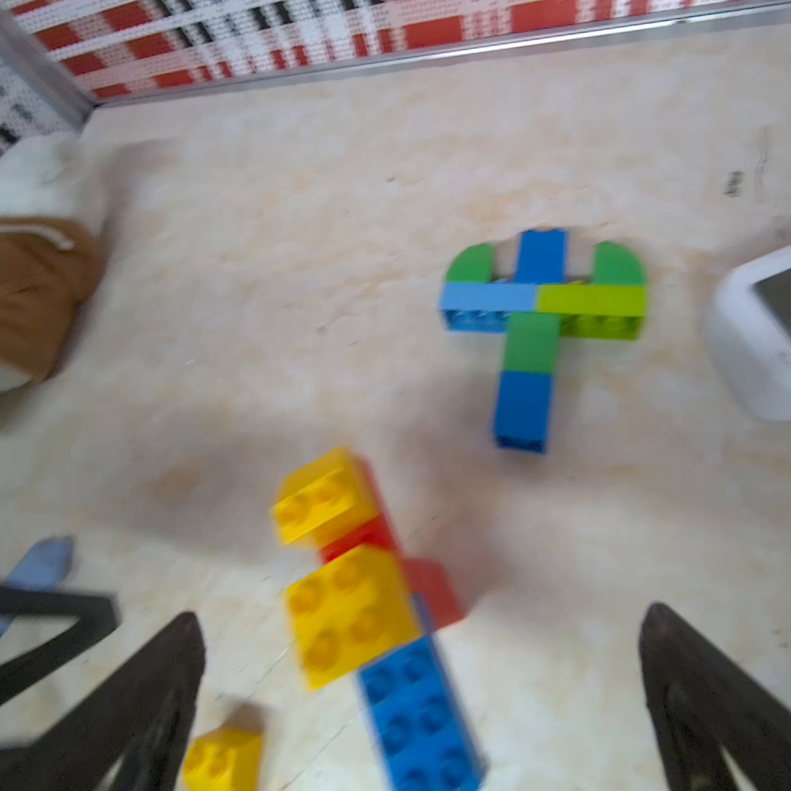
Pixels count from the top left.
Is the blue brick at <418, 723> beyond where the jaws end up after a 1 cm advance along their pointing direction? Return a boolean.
True

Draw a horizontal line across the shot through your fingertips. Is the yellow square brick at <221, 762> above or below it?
Below

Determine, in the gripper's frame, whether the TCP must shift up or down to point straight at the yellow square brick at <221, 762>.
Down

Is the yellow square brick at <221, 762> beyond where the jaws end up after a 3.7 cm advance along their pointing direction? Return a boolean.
True

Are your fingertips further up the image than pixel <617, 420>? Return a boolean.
False

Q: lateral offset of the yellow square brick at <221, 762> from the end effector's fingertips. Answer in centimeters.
10.6 cm left

